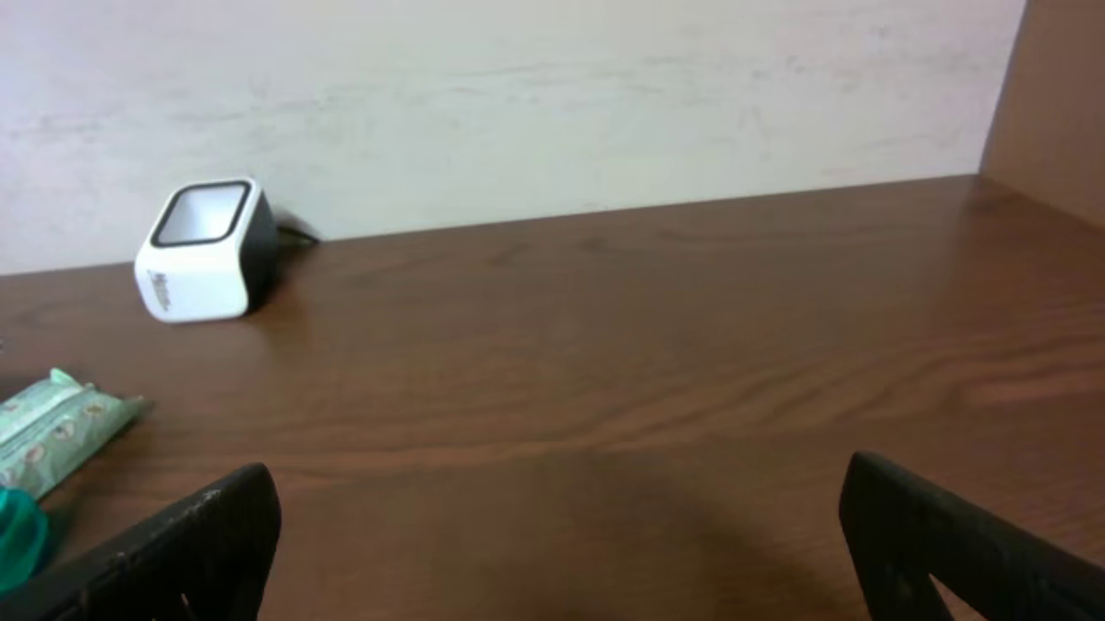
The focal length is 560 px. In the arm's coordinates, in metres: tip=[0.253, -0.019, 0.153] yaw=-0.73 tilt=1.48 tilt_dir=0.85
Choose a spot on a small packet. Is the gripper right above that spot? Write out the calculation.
Small packet: at (63, 420)
Where the gripper would land: below the picture
Gap right in the picture: about -0.308 m
Gap up in the picture: about 0.190 m
Picture right, in the arm's axes = (cos(yaw), sin(yaw)) = (cos(-0.73), sin(-0.73)) = (0.745, -0.667)
Picture up, in the arm's axes = (-sin(yaw), cos(yaw)) = (0.667, 0.745)
Move = gap right * picture right + gap up * picture up = -0.308 * (0.745, -0.667) + 0.190 * (0.667, 0.745) = (-0.103, 0.347) m
New position = tip + move = (0.253, -0.019) + (-0.103, 0.347) = (0.150, 0.328) m
Distance to move = sqrt((-0.103)^2 + 0.347^2) = 0.362 m
Lined up (within 0.02 m)? 0.362 >= 0.02, so no
